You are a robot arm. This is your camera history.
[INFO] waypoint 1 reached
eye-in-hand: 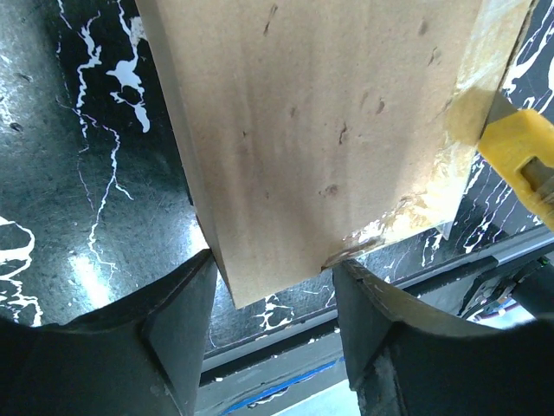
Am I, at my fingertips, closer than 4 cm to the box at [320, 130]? no
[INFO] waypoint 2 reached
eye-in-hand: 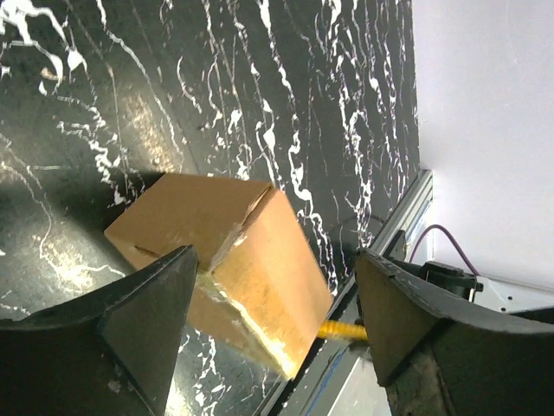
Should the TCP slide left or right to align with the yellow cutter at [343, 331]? right
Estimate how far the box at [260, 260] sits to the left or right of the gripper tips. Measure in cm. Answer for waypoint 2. left: 0.7 cm
